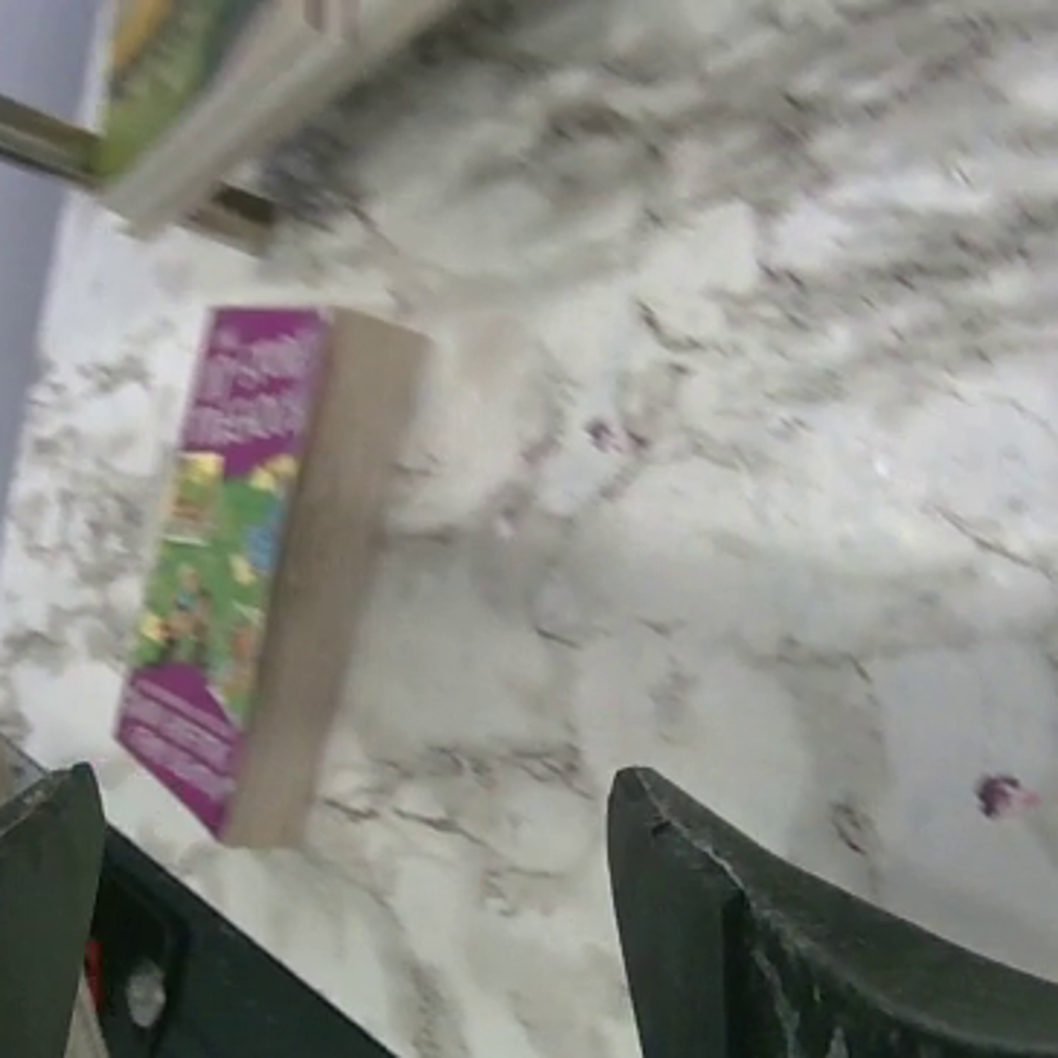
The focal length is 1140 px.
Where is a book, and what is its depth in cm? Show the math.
Pixel: (300, 408)
Opposite edges: (195, 814), (325, 310)
Size in pixels = √((325 - 195)² + (814 - 310)²) = 520 px
True size ≈ 19.4 cm
Depth = focal length × true size / size in pixels = 1140 × 19.4 / 520 = 42.5 cm
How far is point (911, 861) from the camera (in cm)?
24.7
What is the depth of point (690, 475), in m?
0.308
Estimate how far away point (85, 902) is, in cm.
13.9
